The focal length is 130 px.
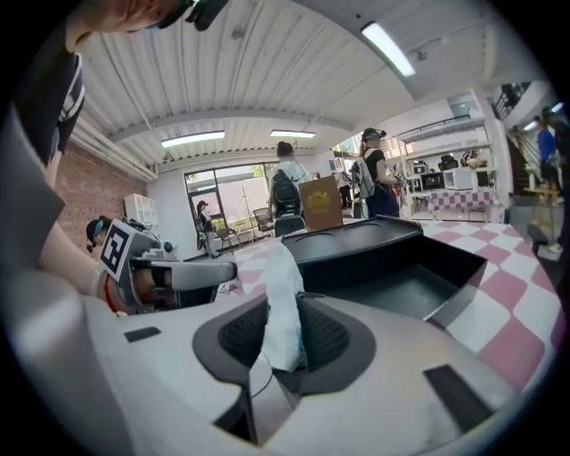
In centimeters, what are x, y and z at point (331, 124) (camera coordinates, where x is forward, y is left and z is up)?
(293.2, -120.6, 263.1)

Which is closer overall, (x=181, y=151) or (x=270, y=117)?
(x=270, y=117)

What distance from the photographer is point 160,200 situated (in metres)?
3.20

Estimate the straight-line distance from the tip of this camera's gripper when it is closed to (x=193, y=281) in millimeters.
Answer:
111

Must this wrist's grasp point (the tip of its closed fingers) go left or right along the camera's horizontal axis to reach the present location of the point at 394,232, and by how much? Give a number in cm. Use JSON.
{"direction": "right", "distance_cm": 19.1}

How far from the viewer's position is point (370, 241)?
18.8 cm

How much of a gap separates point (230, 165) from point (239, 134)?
1.32 metres

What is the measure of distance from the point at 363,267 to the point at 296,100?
313.4cm

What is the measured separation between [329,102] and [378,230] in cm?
337.6

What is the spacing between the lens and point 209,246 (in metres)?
3.62

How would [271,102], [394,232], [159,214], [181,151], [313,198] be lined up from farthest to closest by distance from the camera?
[159,214]
[181,151]
[271,102]
[313,198]
[394,232]

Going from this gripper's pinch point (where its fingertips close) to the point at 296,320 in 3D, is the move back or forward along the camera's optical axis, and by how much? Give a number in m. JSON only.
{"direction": "back", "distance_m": 0.021}

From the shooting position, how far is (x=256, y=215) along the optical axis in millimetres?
3861

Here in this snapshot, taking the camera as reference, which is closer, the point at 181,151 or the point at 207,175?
the point at 181,151

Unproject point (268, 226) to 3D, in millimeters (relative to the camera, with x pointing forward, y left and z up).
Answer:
(3598, 457, -45)

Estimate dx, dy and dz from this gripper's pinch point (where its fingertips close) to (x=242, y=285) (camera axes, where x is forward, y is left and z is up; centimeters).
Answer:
(18.0, 9.1, -8.6)

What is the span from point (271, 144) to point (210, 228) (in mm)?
3224

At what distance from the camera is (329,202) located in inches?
20.63

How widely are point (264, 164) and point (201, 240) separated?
3261 mm

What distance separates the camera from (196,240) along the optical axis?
3.83 metres

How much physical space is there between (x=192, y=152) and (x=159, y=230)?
100.35 inches

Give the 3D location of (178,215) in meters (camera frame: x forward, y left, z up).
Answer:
(3.510, 3.294, 0.305)

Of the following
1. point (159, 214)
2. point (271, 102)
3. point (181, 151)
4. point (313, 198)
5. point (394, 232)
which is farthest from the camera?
point (159, 214)

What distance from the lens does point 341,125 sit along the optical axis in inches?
121.12

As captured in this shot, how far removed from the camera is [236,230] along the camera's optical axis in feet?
14.06

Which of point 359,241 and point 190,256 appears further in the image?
point 190,256

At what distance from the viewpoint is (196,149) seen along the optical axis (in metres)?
2.96
